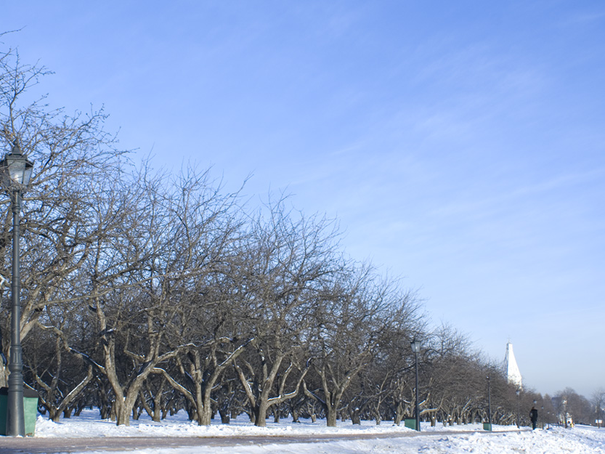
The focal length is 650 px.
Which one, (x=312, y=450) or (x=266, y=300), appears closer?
(x=312, y=450)

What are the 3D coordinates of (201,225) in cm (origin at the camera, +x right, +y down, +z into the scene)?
(-374, -5, 2415)

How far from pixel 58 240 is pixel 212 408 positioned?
104 feet

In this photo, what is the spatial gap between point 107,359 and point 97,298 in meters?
2.56

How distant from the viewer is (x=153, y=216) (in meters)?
22.6

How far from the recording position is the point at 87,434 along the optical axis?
16052mm

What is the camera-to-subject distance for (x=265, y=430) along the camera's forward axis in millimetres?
23642

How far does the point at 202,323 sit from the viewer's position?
85.2ft

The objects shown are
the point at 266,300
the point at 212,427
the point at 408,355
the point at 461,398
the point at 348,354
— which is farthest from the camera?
the point at 461,398

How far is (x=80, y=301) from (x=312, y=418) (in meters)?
35.8

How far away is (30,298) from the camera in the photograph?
18404 mm

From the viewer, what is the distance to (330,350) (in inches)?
1415

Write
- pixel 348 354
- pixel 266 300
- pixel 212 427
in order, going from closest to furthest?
pixel 212 427 < pixel 266 300 < pixel 348 354

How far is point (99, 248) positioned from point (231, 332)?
12221 mm

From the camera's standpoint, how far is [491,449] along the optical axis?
21.4 metres

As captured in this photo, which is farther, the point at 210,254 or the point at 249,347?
the point at 249,347

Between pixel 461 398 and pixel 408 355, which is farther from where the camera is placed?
pixel 461 398

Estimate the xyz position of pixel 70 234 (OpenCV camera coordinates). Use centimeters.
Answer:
(-668, 23, 1867)

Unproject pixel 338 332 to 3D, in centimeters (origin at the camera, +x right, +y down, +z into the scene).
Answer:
(164, 477, 2969)

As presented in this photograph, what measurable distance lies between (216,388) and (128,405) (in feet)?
61.7

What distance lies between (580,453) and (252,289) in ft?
48.3

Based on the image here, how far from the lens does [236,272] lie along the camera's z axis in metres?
24.8

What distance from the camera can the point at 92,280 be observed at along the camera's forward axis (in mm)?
19726
